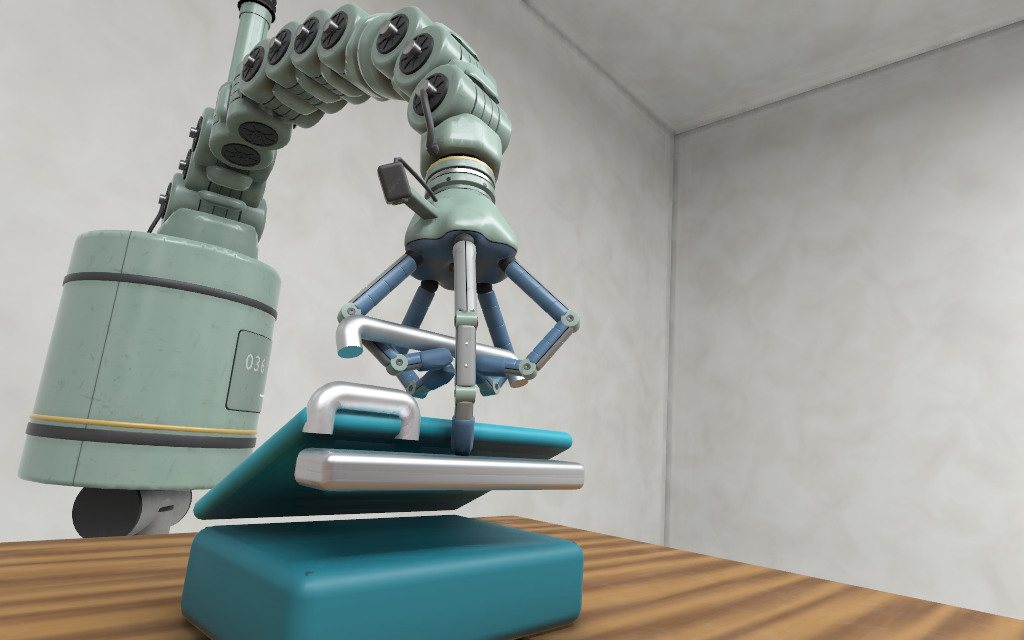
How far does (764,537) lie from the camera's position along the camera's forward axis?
4606 mm

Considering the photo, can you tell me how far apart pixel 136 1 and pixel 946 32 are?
5266mm

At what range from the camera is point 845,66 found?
4.758 m

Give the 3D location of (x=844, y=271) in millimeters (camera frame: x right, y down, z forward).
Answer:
(2668, -389, 4601)

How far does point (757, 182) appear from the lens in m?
5.259

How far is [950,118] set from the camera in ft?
14.150

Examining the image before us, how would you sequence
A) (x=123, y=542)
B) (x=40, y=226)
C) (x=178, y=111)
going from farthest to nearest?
(x=178, y=111)
(x=40, y=226)
(x=123, y=542)

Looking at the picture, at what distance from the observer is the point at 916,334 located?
4182 millimetres

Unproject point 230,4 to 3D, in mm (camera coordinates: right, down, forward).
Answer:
(-1337, -1498, 2722)

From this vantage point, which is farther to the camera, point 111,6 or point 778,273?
point 778,273

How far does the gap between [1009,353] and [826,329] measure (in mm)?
1124

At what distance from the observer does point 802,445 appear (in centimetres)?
455.2

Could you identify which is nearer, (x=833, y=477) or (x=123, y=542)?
(x=123, y=542)

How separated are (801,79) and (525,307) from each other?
10.673 ft

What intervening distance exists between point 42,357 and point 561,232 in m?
3.257

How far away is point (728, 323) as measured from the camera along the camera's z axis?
5.175 meters

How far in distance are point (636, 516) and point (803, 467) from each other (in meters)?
1.387

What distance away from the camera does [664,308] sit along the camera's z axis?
5.538 metres

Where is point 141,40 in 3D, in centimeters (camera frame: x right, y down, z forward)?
(-157.3, -118.7, 243.4)

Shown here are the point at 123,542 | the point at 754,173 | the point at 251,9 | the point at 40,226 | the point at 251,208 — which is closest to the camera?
the point at 123,542

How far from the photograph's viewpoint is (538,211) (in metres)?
4.268

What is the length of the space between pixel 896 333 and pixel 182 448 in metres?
4.815

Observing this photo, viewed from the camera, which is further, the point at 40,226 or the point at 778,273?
the point at 778,273
